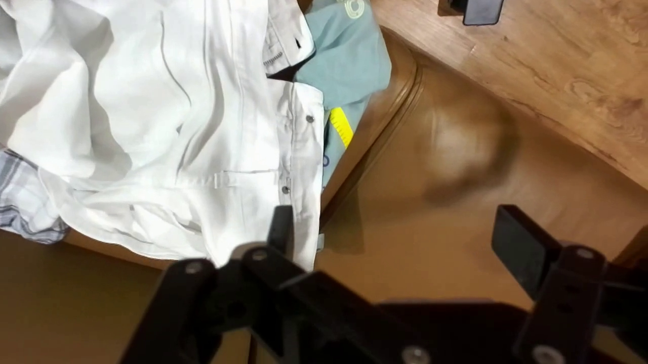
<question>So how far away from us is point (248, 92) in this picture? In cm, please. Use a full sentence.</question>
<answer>Relative to the camera, point (248, 92) sits at a depth of 33.8 centimetres.</answer>
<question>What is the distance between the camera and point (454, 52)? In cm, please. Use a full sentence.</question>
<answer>The camera is separated from point (454, 52) by 94.4 centimetres.</answer>
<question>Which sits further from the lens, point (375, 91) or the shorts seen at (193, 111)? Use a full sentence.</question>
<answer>Between the shorts seen at (193, 111) and point (375, 91), the one lying at greater depth is point (375, 91).</answer>
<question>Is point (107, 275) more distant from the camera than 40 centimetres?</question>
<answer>yes</answer>
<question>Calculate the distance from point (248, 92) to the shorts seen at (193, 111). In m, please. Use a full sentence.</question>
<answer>Point (248, 92) and the shorts seen at (193, 111) are 0.052 metres apart.</answer>
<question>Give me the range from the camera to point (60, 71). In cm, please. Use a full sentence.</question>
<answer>The depth of point (60, 71) is 33.9 centimetres.</answer>
